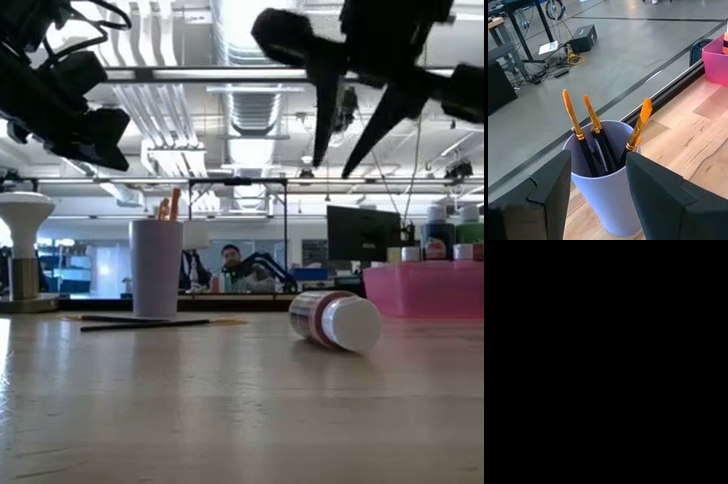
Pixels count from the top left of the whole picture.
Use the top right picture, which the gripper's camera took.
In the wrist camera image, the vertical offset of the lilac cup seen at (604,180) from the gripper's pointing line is 5.5 centimetres down.
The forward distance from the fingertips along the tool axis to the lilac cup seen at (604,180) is 6.1 centimetres.
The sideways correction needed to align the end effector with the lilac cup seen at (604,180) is 1.1 centimetres to the right.
